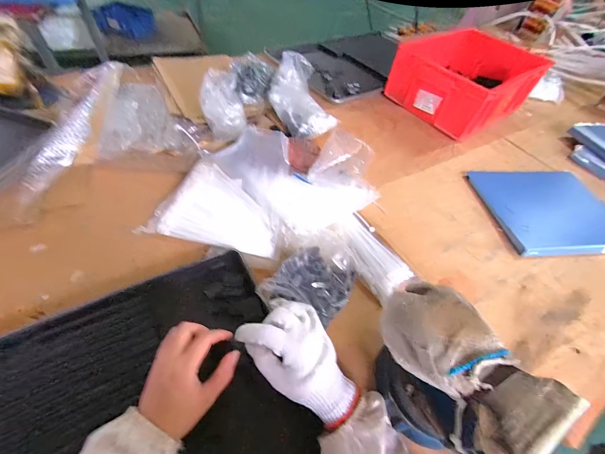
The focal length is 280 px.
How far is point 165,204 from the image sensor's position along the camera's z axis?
54.1cm

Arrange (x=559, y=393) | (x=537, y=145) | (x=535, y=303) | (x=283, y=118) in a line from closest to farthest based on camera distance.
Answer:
1. (x=559, y=393)
2. (x=535, y=303)
3. (x=283, y=118)
4. (x=537, y=145)

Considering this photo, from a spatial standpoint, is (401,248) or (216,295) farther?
(401,248)

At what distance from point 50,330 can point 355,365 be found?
0.415 metres

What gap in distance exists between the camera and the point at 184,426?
29.7cm

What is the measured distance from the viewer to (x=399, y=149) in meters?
0.756

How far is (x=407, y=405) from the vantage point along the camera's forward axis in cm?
35.2

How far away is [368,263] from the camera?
1.670 feet

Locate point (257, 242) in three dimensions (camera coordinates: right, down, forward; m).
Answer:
(-0.081, 0.028, 0.510)

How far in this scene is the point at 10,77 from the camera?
0.602m

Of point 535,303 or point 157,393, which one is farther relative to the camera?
point 535,303

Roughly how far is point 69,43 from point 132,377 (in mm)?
2642

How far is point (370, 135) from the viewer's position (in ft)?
2.543

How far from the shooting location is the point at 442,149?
0.760m

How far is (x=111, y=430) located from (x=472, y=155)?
0.902m

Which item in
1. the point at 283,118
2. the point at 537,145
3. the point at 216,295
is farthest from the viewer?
the point at 537,145

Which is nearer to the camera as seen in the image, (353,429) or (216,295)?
(353,429)

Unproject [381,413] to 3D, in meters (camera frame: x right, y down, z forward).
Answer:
(0.089, 0.210, 0.315)

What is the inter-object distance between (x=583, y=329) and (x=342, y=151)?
54.4cm

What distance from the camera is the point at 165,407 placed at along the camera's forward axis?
0.291 metres

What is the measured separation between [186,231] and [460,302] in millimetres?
442

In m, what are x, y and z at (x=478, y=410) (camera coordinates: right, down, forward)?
(0.171, 0.178, 0.272)

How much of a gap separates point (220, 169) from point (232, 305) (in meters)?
0.303
